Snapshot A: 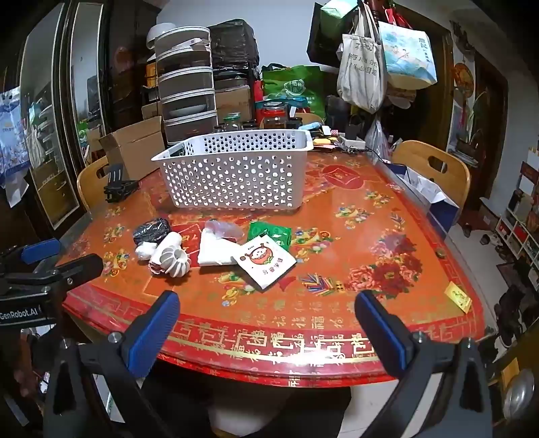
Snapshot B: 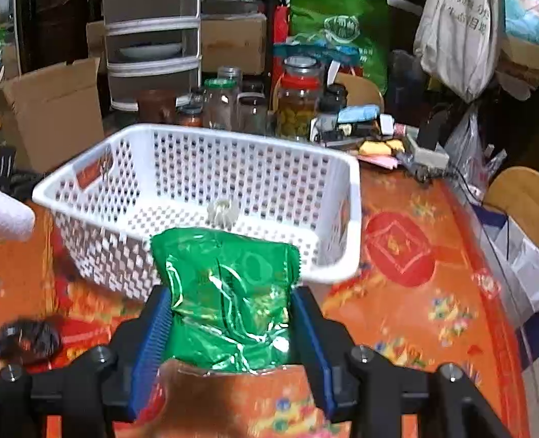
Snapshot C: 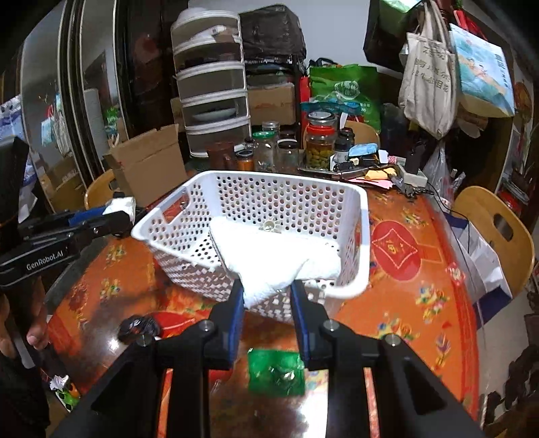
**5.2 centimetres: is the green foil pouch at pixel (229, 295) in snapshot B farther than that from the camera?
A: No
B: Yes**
B

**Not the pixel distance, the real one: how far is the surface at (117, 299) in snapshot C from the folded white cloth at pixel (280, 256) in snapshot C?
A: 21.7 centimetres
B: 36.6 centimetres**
B

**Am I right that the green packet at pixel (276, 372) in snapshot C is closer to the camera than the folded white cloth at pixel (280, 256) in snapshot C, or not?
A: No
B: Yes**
A

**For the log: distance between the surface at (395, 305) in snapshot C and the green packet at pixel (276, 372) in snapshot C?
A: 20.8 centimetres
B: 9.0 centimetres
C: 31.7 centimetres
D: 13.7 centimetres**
A

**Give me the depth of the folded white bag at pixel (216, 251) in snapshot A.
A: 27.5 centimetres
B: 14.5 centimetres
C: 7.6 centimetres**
A

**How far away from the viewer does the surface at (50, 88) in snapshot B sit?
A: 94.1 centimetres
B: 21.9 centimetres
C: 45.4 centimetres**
C

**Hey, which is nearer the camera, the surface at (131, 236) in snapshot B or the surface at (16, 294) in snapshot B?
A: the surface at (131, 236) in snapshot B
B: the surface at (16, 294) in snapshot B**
A

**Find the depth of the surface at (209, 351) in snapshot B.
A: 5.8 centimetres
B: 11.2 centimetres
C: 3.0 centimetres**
B

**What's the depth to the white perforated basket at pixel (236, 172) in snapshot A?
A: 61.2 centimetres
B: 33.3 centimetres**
B

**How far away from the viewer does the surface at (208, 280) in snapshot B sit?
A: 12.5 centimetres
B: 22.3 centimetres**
A

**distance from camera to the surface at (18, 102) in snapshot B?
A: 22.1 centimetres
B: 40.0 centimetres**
B

